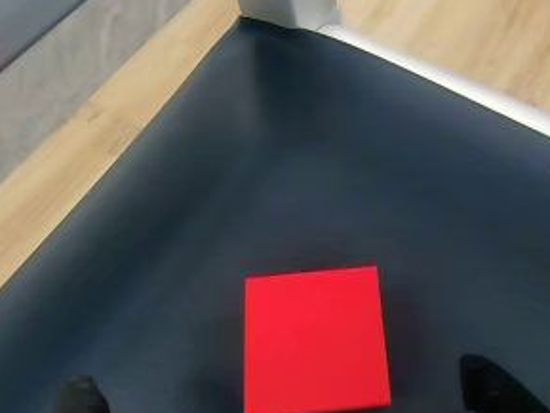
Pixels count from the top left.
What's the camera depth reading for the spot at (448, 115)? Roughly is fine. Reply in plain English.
Measured from the camera, the spot at (448, 115) is 15 centimeters away.

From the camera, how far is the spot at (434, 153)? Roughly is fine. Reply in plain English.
The distance between the lens and the spot at (434, 153) is 14 centimeters.

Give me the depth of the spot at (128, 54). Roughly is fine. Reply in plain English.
By my estimate, the spot at (128, 54) is 137 centimeters from the camera.

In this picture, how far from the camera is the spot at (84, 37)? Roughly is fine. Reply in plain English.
By my estimate, the spot at (84, 37) is 128 centimeters from the camera.

